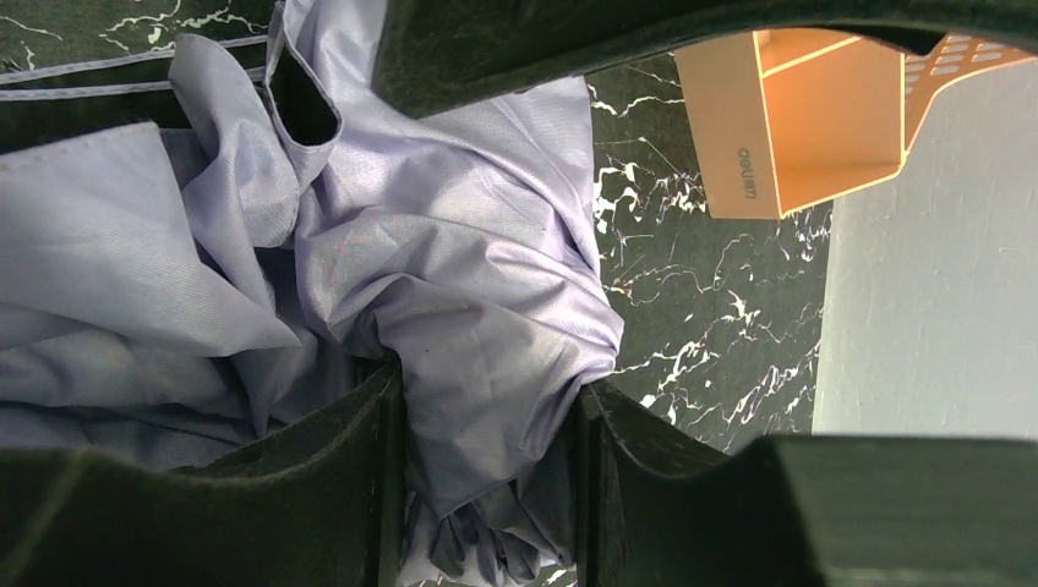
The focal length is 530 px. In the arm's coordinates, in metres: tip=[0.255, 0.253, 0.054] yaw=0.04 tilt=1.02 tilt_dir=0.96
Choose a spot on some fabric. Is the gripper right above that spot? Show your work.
Fabric: pixel (272, 239)
Spot straight below the gripper: (404, 339)
Offset right in the picture ≈ -0.054 m
Offset up in the picture ≈ 0.034 m
Picture right, in the arm's axes = (cos(yaw), sin(yaw)) = (cos(0.04), sin(0.04)) = (0.999, 0.040)
Picture up, in the arm's axes = (-sin(yaw), cos(yaw)) = (-0.040, 0.999)
Move = offset right * picture right + offset up * picture up = -0.054 * (0.999, 0.040) + 0.034 * (-0.040, 0.999) = (-0.055, 0.032) m
Target = tip + move = (0.255, 0.253) + (-0.055, 0.032) = (0.200, 0.285) m
Distance to move = sqrt((-0.055)^2 + 0.032^2) = 0.064 m
Lined up (within 0.02 m)? 0.064 >= 0.02, so no
